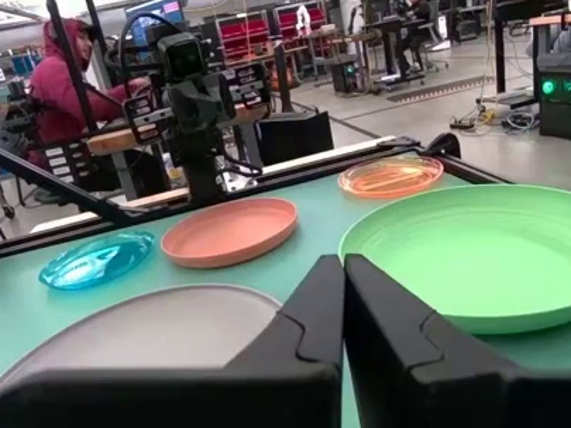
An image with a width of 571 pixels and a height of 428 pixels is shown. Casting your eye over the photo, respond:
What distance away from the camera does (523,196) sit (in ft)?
1.622

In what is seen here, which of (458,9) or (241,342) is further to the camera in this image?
(458,9)

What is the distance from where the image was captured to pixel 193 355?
0.384 m

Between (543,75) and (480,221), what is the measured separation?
3651mm

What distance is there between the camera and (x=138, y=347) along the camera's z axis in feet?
1.334

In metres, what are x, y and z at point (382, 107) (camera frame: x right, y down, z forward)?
(1.079, -1.178, 5.031)

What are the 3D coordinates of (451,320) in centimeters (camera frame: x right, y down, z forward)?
(12.2, 7.8, 33.1)

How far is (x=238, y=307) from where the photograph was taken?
1.421 feet

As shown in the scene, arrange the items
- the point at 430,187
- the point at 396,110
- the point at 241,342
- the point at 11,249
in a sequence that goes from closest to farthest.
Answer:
the point at 241,342 → the point at 430,187 → the point at 11,249 → the point at 396,110

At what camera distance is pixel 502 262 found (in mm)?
443

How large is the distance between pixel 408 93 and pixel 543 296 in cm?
524.5

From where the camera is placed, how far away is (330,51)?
17.908ft

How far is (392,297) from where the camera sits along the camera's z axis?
0.081m

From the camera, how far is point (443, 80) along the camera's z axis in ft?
17.477

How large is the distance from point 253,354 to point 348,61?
5583mm

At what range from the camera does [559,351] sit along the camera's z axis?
1.038ft

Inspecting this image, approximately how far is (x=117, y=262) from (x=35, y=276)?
0.475 feet

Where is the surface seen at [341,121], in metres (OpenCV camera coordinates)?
(0.591, -0.963, 4.759)

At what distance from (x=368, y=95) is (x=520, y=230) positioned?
5211 mm

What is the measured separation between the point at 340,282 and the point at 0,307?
0.611 m

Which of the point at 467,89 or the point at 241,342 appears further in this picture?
the point at 467,89

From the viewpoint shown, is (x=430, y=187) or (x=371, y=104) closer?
(x=430, y=187)

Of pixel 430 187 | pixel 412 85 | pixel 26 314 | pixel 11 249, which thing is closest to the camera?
pixel 26 314
